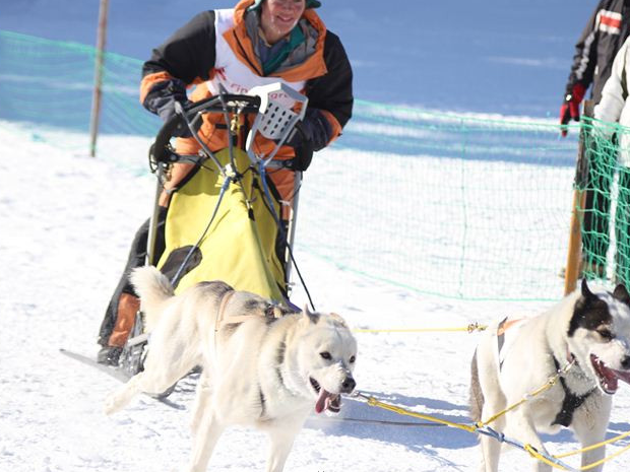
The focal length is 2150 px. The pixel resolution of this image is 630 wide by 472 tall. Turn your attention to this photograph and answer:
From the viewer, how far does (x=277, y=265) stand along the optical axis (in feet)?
28.8

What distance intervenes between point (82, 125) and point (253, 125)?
15.5 metres

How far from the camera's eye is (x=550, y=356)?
6.76 meters

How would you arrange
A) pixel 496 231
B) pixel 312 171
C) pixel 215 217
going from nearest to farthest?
pixel 215 217 < pixel 496 231 < pixel 312 171

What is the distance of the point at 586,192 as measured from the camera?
41.3ft

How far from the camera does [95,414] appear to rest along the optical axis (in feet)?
28.5

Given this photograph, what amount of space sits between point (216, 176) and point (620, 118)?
3.52 m

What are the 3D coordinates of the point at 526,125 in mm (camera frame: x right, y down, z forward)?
(1283, -671, 13030)

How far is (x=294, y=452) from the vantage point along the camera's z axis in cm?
811

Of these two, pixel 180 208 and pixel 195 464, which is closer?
pixel 195 464

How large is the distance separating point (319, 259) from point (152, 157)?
5.68 m

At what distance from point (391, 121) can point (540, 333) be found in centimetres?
1588

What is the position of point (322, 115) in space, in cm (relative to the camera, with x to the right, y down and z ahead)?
(3, -52, 922)

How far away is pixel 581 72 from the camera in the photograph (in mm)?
13484

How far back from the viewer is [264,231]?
876 cm

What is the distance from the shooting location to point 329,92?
9402mm

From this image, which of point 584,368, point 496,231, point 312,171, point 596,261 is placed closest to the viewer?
point 584,368

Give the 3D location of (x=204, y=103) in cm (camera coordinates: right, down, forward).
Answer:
(-44, -53, 859)

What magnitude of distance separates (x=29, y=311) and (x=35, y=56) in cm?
2031

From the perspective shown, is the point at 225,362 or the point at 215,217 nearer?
the point at 225,362

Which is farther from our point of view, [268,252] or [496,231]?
[496,231]

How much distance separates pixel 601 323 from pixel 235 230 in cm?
230

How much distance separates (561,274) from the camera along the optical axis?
1360 centimetres
